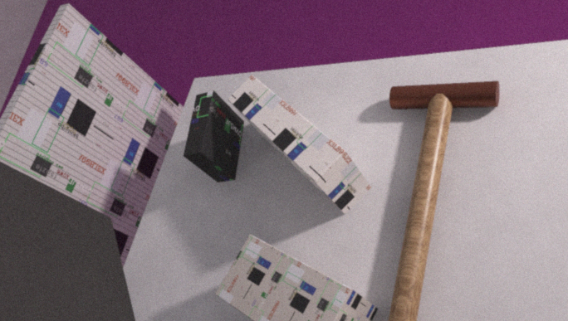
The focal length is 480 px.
From point (238, 137) to the box seen at (214, 137) it is 5.9 cm.
By my estimate, the box seen at (214, 137) is 59.6 cm from the camera.
Looking through the camera, point (209, 113) is about 59.4 cm away.
Straight-line distance, the hammer seen at (423, 204) to point (291, 260): 14.1 cm.
From the viewpoint of this photo, the hammer seen at (423, 204) is 46.9 cm away.
In this photo, of point (271, 287) and point (238, 137), the more distant one is point (238, 137).
By my estimate, point (291, 260) is 44.3 cm from the camera.
From the viewpoint of this photo, point (563, 182) is 44.6 cm away.
